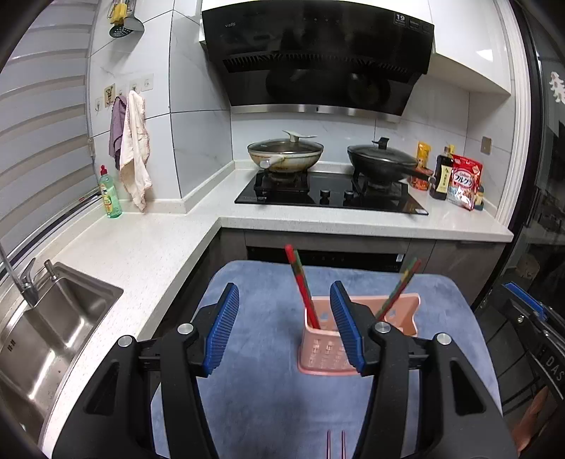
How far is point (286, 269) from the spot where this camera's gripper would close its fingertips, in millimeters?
441

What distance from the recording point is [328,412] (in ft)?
0.829

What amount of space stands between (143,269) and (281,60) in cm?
91.8

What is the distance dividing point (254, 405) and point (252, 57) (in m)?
1.080

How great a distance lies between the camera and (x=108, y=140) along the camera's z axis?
59.3 centimetres

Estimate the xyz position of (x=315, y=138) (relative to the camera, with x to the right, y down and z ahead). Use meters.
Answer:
(0.175, -0.489, 1.095)

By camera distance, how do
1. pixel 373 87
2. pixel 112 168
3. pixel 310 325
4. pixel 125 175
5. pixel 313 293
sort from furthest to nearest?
pixel 373 87
pixel 112 168
pixel 125 175
pixel 313 293
pixel 310 325

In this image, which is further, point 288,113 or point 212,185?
point 288,113

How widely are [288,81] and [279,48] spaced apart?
220mm

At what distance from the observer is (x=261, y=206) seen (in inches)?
30.20

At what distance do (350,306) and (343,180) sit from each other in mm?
996

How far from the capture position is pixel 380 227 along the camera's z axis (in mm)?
660

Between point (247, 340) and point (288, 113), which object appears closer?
point (247, 340)

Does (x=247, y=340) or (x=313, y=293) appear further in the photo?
(x=313, y=293)

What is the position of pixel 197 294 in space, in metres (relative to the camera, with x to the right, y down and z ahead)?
(-0.249, 0.190, 0.577)

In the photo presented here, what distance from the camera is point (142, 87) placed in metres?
0.497

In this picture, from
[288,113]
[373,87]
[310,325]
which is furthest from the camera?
[288,113]

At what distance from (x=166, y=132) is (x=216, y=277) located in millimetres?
485

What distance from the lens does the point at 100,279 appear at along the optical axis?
0.409m

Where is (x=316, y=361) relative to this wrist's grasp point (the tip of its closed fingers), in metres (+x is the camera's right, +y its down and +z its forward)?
(0.053, 0.175, 0.167)

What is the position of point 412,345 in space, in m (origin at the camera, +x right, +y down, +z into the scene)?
(0.050, 0.045, 0.065)

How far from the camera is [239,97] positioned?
93.0 cm

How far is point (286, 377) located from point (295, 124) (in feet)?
3.651

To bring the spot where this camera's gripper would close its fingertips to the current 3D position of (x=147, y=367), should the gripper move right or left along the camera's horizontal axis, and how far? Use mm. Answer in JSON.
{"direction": "left", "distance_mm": 53}

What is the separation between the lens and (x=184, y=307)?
0.493m

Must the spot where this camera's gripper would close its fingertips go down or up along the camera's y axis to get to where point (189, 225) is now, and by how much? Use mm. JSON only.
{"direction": "up", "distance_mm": 47}

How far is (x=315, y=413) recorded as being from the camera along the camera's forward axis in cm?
25.2
